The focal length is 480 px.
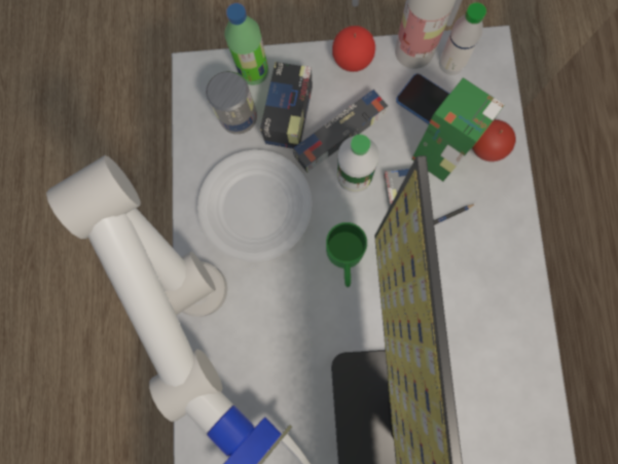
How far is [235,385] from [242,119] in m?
0.467

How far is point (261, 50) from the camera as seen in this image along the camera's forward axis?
84.5 centimetres

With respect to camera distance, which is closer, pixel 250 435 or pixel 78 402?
pixel 250 435

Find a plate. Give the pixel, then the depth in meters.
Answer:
(254,206), 0.879 meters

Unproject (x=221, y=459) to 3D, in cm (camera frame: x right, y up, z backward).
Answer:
(-14.8, -38.4, -80.4)

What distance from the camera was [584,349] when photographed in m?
1.114

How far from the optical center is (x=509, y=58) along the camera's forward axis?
917mm

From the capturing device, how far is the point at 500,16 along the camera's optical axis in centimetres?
189.1

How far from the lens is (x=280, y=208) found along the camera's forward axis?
876 mm

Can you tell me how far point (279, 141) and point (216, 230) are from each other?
7.87 inches

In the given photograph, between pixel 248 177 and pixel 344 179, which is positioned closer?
pixel 344 179

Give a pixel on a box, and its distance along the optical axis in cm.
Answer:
(287, 105), 83.8 cm

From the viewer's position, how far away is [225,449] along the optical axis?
0.669 metres

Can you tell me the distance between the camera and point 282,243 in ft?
2.803

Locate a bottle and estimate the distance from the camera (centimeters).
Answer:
(463, 39), 80.6 centimeters

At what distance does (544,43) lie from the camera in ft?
6.112

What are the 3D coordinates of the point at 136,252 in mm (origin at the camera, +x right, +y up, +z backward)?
(-221, -26, -606)

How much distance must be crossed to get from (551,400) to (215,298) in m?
0.590

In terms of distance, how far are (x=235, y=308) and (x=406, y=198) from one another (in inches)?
19.60

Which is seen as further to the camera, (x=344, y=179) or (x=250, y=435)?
(x=344, y=179)
